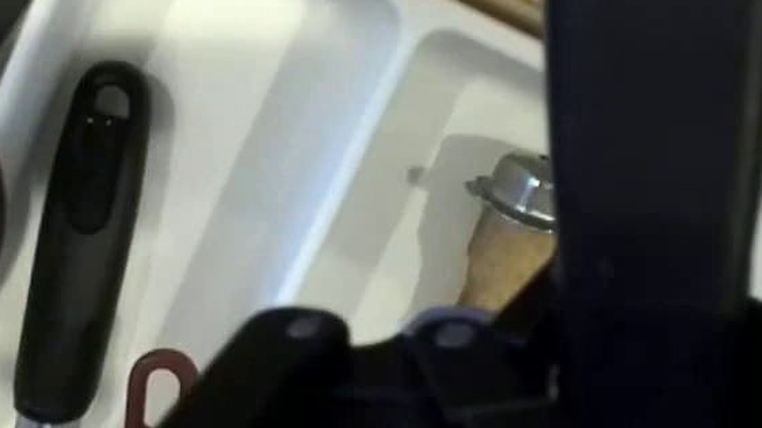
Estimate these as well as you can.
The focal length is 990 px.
The real-world width of the black handle is close to 0.026 meters.
The actual length of the black handle is close to 0.115 meters.
